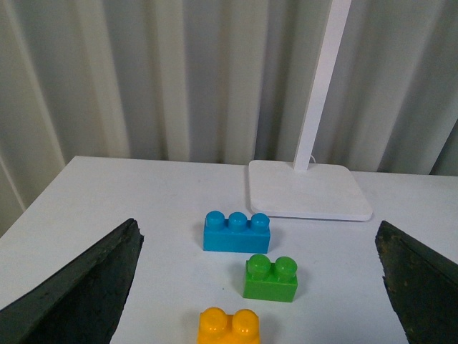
Tell which is farther away: the smooth white slab at [325, 191] or the green brick at [269, 281]. Return JSON. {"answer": "smooth white slab"}
Quick check: width of the green brick at [269, 281]? (Unit: millimetres) Return JSON. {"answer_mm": 63}
In the actual world, the green brick at [269, 281] is how far from the smooth white slab at [325, 191]? (Unit: millimetres) Return JSON. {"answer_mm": 269}
